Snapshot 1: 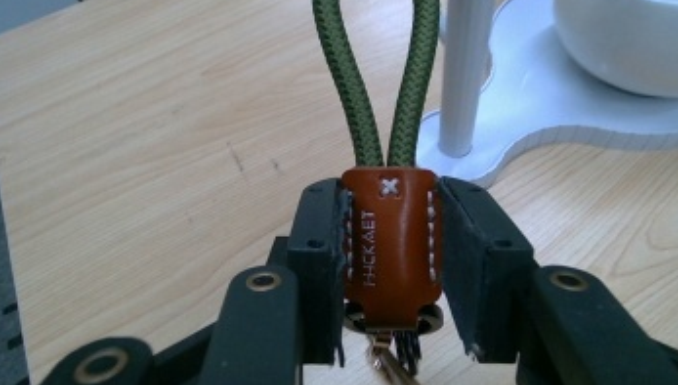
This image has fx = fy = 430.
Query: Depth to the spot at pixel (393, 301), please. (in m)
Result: 0.093 metres.
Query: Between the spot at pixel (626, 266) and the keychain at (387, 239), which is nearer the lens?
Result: The keychain at (387, 239).
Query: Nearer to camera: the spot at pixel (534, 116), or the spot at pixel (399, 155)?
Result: The spot at pixel (399, 155).
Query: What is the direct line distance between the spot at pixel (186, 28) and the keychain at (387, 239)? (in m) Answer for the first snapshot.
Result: 0.350 metres.
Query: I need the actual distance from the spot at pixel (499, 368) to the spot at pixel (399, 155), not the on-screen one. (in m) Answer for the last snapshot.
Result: 0.145 metres.
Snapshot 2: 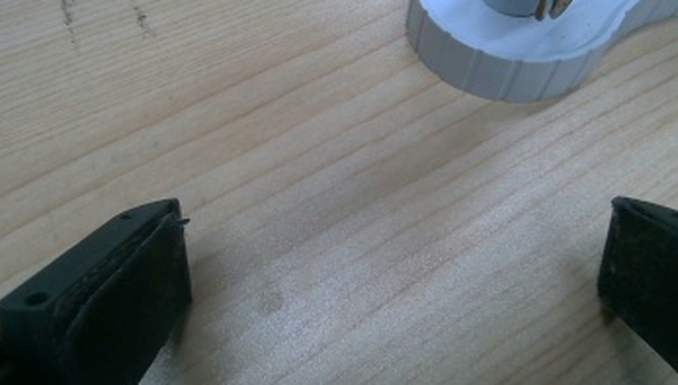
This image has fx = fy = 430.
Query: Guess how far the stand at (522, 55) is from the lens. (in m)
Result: 0.106 metres.
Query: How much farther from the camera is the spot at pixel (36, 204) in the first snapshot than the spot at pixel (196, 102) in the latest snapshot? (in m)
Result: 0.164 metres.
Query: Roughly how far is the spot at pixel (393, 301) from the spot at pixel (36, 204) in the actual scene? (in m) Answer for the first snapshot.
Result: 0.286 metres.
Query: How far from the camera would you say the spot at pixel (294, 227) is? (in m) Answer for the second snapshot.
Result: 0.103 metres.
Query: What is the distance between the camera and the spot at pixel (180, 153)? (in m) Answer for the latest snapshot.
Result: 0.113 metres.
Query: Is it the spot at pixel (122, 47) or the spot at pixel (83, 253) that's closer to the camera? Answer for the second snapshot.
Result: The spot at pixel (83, 253).
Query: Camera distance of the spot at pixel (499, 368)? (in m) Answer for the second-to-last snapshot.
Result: 0.195 metres.
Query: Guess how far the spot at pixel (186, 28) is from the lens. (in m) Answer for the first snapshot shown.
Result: 0.373 metres.
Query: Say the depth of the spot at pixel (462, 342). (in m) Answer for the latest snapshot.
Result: 0.090 metres.
